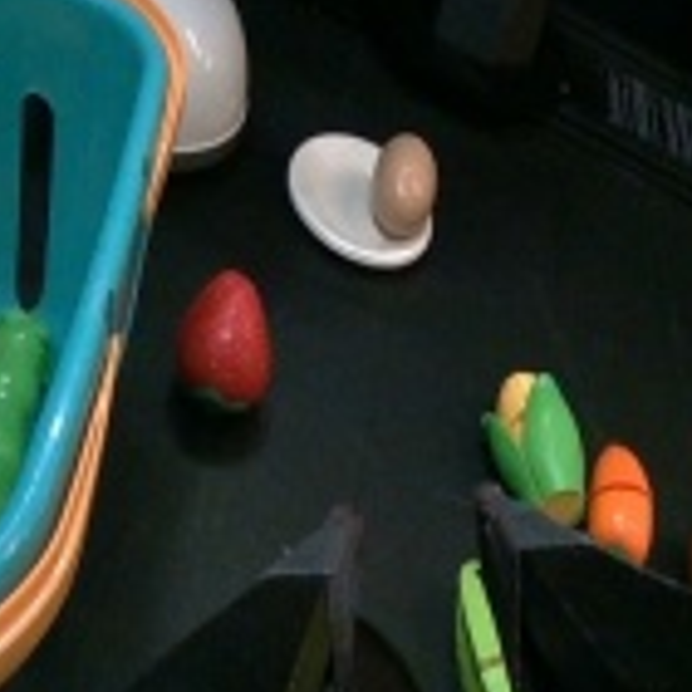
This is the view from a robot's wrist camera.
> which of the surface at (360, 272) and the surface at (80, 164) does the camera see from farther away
the surface at (360, 272)
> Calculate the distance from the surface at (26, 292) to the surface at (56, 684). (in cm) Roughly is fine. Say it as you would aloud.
fourteen centimetres
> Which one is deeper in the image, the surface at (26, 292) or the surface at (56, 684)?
the surface at (26, 292)
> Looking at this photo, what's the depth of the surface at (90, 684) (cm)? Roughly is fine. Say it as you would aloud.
thirty-two centimetres
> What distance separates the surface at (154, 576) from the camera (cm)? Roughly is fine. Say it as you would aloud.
thirty-five centimetres
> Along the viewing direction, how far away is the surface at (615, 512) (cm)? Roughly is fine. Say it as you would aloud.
forty centimetres
